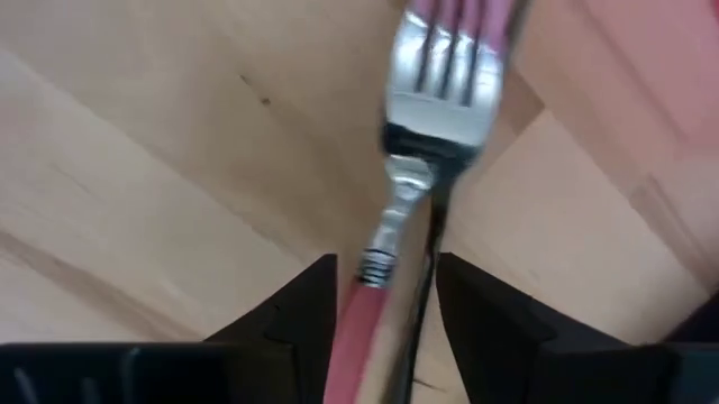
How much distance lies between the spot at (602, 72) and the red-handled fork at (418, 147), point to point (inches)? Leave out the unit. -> 2.9
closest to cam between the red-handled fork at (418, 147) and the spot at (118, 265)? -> red-handled fork at (418, 147)
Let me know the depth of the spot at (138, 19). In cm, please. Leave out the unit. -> 9.6
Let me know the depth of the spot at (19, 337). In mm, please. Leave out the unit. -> 116
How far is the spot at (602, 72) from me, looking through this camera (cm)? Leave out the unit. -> 11.3
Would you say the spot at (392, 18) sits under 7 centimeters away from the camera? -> no
